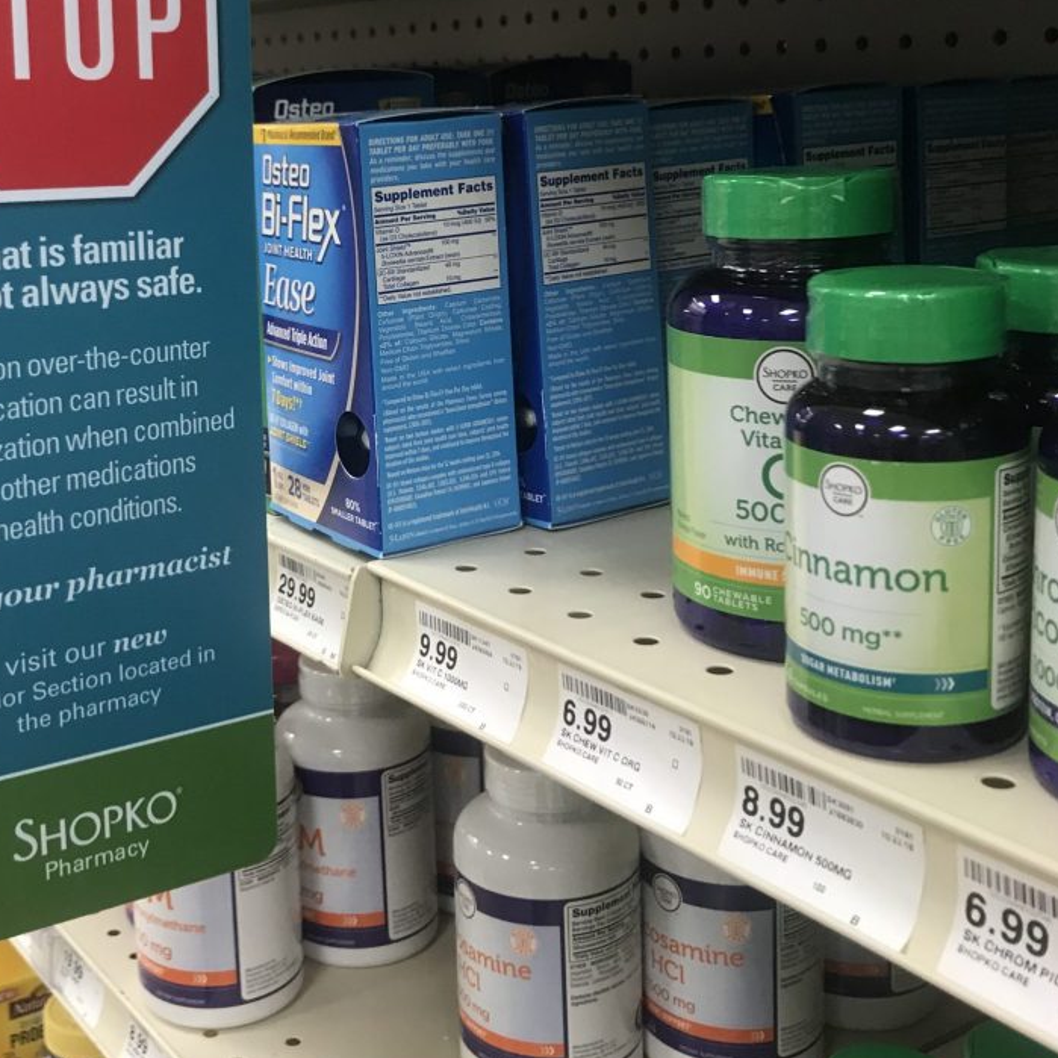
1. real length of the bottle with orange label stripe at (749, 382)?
around 130mm
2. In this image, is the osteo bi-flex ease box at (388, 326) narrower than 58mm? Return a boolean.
false
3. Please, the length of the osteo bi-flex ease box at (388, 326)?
around 144mm
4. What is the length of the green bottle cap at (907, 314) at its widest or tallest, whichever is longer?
around 46mm
